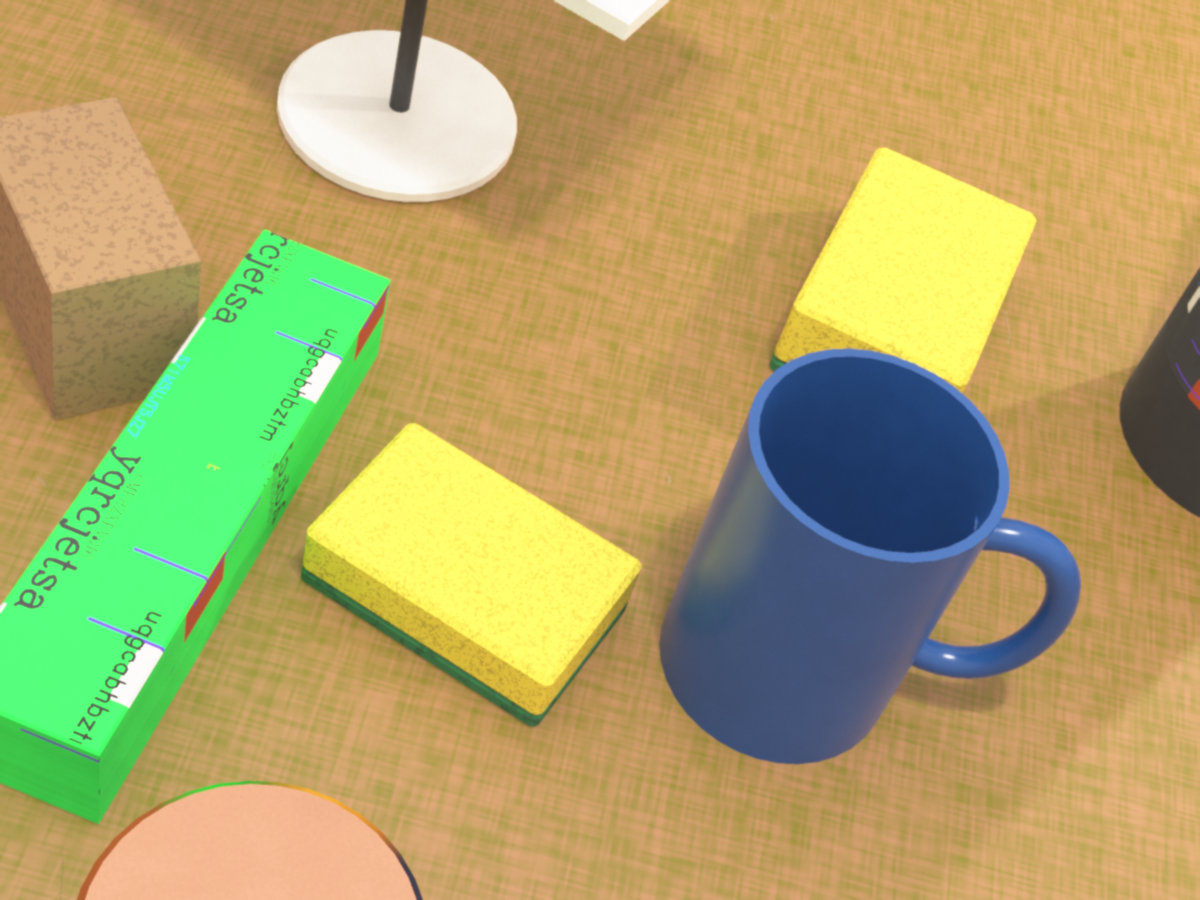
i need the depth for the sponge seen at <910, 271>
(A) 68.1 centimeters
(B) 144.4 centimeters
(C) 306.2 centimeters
A
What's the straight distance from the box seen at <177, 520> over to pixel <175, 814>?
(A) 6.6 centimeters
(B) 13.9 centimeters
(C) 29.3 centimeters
B
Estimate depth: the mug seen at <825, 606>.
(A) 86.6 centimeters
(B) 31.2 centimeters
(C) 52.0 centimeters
C
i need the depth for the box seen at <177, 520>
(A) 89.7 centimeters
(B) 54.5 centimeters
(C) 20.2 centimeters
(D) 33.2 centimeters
B
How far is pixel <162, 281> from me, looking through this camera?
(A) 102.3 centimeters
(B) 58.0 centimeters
B
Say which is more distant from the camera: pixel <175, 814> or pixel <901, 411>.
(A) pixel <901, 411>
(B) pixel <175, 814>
A
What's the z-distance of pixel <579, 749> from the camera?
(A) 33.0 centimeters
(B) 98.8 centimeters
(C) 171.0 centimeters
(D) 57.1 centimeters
D
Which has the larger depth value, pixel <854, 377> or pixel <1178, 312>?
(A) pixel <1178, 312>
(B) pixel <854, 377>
A
